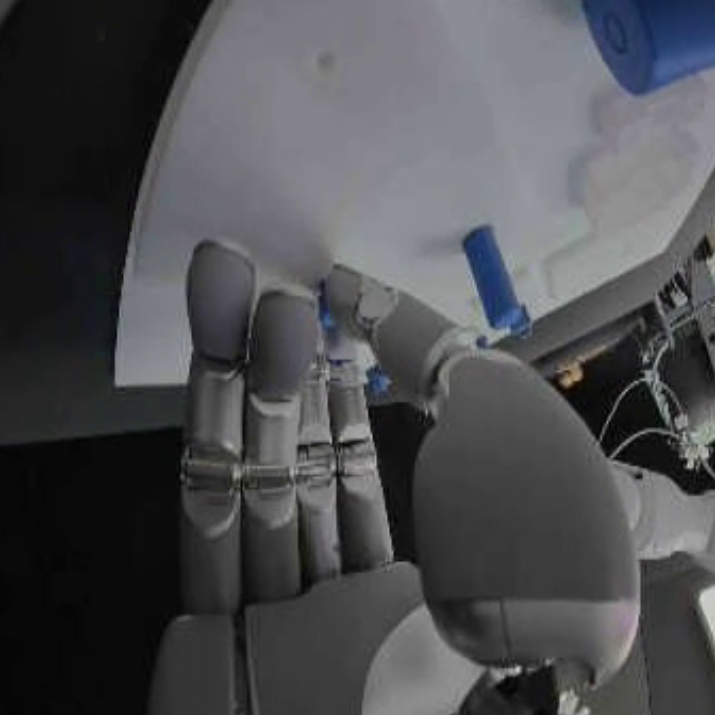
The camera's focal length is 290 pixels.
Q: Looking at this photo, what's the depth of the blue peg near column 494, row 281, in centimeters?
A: 11.3 centimeters
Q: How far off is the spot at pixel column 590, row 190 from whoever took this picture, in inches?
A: 4.8 inches
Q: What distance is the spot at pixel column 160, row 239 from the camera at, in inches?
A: 3.6 inches
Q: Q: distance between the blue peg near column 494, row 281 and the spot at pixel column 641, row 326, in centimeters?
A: 157.1 centimeters
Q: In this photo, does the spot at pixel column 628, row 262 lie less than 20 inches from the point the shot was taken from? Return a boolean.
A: True
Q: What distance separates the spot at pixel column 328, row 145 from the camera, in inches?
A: 3.4 inches
